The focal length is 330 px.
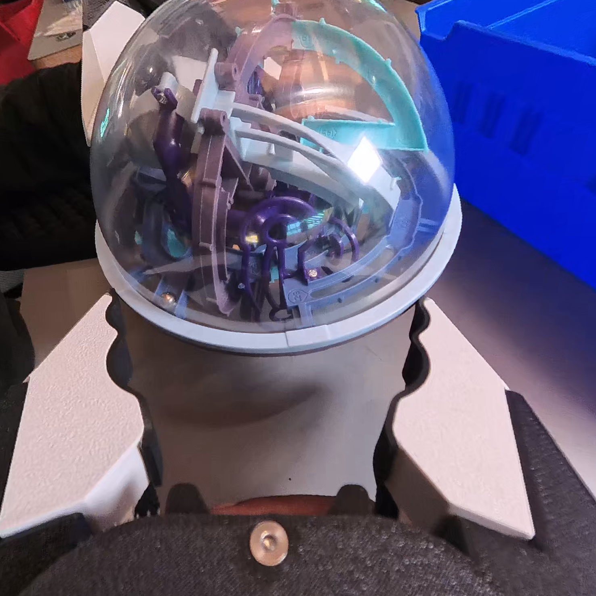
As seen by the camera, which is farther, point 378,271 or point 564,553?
point 378,271

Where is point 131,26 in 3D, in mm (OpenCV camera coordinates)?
(-89, -142, 173)

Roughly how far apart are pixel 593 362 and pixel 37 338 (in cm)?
35.2

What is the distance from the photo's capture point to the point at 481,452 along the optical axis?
0.07 m

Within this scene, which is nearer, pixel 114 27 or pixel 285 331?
pixel 285 331

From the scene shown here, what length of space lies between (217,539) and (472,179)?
0.858ft

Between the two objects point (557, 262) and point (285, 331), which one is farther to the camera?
point (557, 262)

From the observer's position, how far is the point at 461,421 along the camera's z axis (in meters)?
0.08

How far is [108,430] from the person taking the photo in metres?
0.07

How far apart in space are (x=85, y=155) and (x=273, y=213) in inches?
10.95

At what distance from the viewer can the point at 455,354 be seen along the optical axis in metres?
0.10

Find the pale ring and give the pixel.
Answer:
(219, 335)

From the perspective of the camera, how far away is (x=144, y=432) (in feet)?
0.22

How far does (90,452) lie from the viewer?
6.1 centimetres

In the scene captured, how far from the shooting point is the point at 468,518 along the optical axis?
0.06 meters

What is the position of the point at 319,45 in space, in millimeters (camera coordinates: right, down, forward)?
(6, -82, 112)

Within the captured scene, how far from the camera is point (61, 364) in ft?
0.27

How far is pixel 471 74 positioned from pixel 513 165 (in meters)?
0.06
